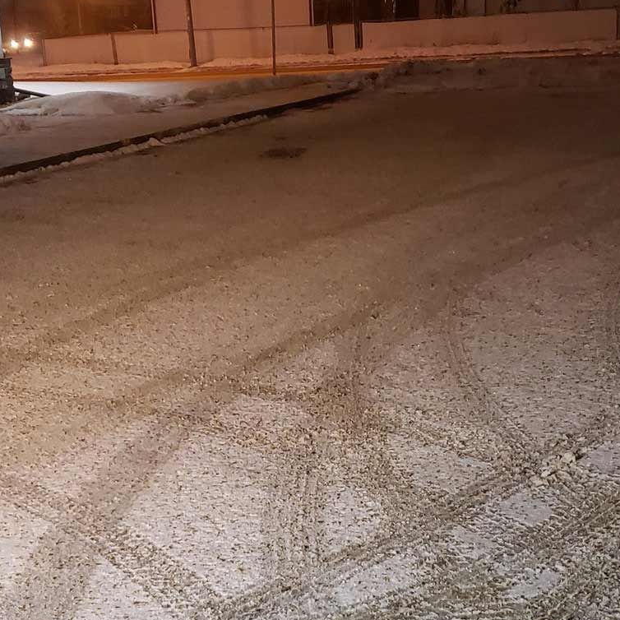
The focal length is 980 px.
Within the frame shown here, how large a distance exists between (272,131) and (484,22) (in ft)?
97.4

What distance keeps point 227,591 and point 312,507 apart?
2.03 ft

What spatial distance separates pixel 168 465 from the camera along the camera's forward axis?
4078 mm

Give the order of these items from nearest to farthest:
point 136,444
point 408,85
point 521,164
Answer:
point 136,444 < point 521,164 < point 408,85

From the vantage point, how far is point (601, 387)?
4.78m

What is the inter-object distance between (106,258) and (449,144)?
6.66 meters

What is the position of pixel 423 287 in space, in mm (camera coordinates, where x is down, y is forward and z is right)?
(-149, 6524, 747)

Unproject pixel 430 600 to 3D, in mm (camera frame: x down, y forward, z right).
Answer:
(920, 3113, 381)

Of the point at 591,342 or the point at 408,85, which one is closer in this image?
the point at 591,342

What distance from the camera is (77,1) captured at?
204 feet

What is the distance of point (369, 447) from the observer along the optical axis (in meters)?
4.21

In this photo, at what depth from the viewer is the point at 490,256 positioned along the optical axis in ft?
23.8

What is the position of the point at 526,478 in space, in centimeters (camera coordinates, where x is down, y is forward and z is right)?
(66, 388, 85)

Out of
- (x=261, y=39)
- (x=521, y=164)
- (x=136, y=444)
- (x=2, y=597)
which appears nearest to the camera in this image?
(x=2, y=597)

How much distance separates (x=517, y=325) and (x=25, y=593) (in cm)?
340

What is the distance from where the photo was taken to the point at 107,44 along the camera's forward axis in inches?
1839

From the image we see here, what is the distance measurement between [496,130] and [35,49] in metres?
41.7

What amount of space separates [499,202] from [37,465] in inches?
236

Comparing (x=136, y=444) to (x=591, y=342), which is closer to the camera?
(x=136, y=444)

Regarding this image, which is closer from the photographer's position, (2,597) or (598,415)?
(2,597)

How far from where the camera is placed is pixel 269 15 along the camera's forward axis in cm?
5561

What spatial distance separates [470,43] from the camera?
4230cm

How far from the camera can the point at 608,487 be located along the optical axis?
12.5 ft
